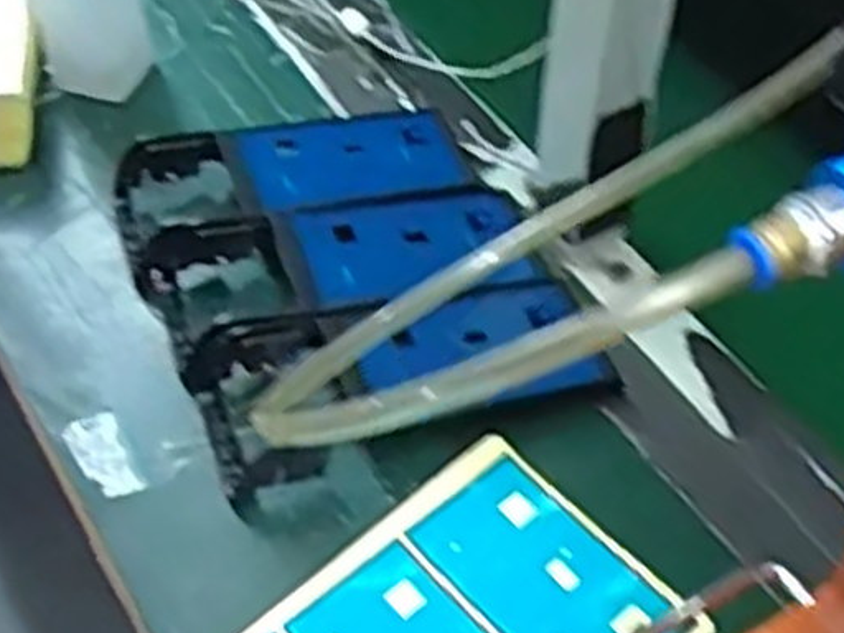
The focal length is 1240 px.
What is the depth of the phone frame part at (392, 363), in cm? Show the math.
Opposite edges: (205, 431), (573, 302)
Actual size ≈ 20.5 cm
Size in pixels = √((573 - 205)² + (431 - 302)²) = 390 px
Distance = focal length · actual size / size in pixels = 1240 · 20.5 / 390 = 65.2 cm
